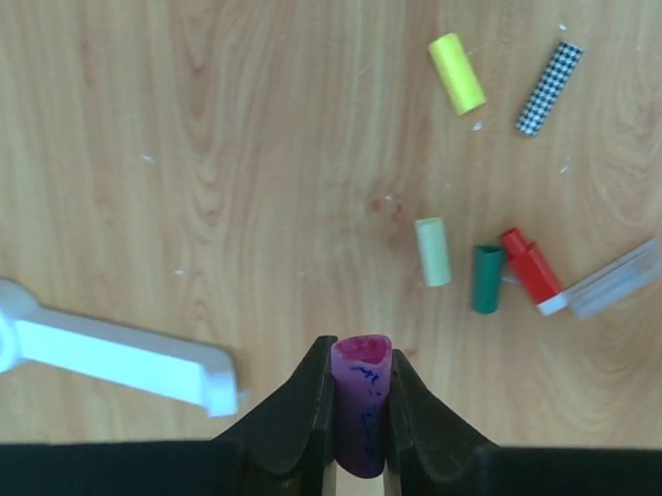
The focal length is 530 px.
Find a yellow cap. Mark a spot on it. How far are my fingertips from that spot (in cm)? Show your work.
Where the fingertips would meet: at (360, 354), depth ≈ 14.9 cm
Yellow cap: at (449, 55), depth ≈ 20.7 cm
Ahead = object depth - fingertip depth = 20.7 - 14.9 = 5.8 cm
Right of the fingertips ≈ 3.5 cm
Down from the fingertips ≈ -11.1 cm
Total distance = sqrt(ahead^2 + right^2 + down^2) = sqrt(5.8^2 + 3.5^2 + (-11.1)^2) = 13.0 cm
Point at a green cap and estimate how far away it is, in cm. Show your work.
Position in the image: (488, 268)
Edge pixels: (487, 313), (490, 245)
Apparent span = sqrt((490 - 487)^2 + (313 - 245)^2) = 68 px
Real span ≈ 3.1 cm
Distance from the camera = focal length * real span / apparent span = 530 * 3.1 / 68 = 24.2 cm
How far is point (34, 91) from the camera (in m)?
0.290
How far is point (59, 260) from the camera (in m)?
0.330
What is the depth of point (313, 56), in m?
0.233
